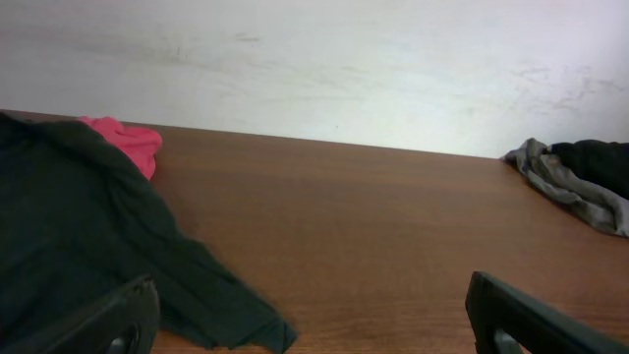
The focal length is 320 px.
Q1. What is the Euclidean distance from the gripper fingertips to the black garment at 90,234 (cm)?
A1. around 28.8 cm

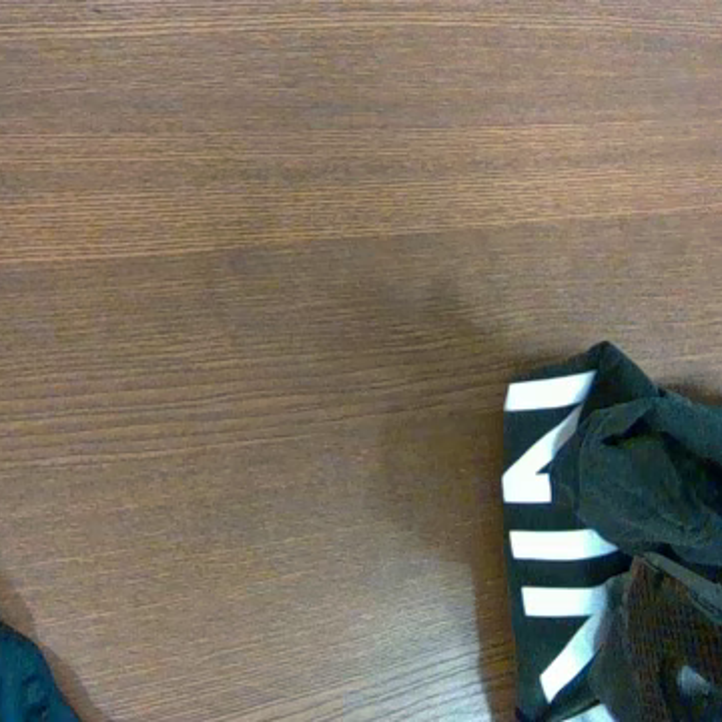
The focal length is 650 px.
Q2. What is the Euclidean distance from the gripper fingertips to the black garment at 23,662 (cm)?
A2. around 27.4 cm

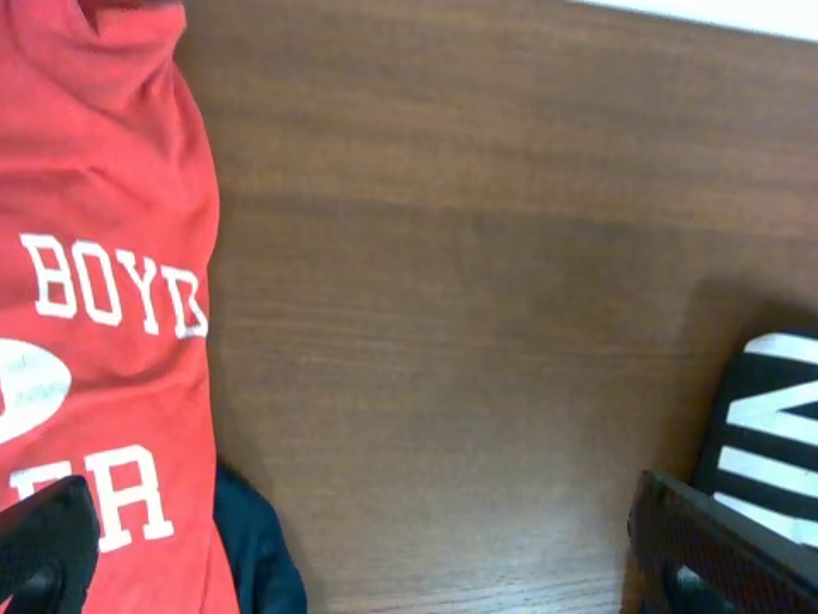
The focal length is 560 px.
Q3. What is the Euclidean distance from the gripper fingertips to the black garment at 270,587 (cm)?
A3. around 25.4 cm

